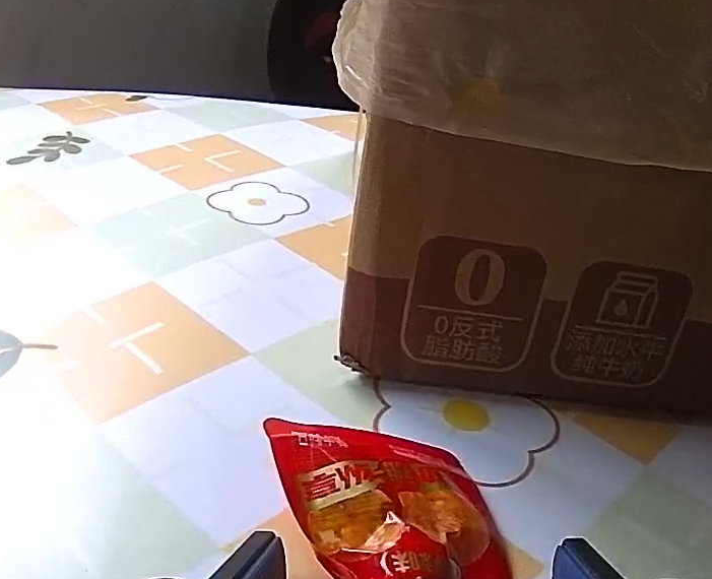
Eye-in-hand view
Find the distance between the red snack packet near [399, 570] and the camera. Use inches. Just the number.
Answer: 5.8
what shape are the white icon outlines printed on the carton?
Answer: Rounded squares
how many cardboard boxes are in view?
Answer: There is one cardboard box.
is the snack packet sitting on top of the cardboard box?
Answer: No, it's in front of it
